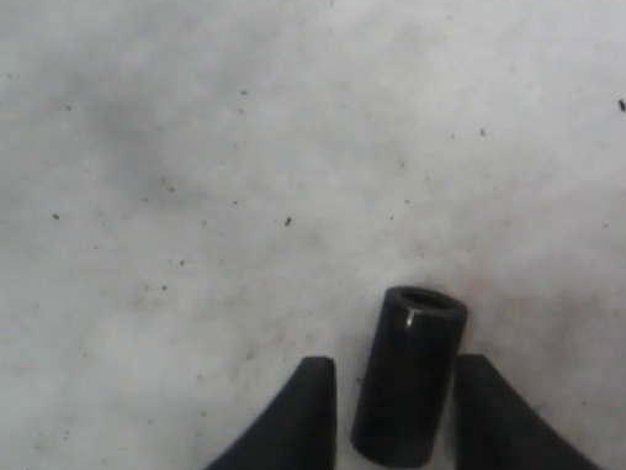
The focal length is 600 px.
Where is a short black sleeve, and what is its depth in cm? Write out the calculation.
Position in the image: (407, 376)
Edge pixels: (383, 466), (430, 291)
Size in pixels = √((430 − 383)² + (466 − 291)²) = 181 px
Real size ≈ 3.6 cm
Distance = focal length × real size ÷ size in pixels = 600 × 3.6 ÷ 181 = 11.9 cm
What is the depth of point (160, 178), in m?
0.135
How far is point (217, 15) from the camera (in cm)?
13.0
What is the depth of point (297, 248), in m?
0.134
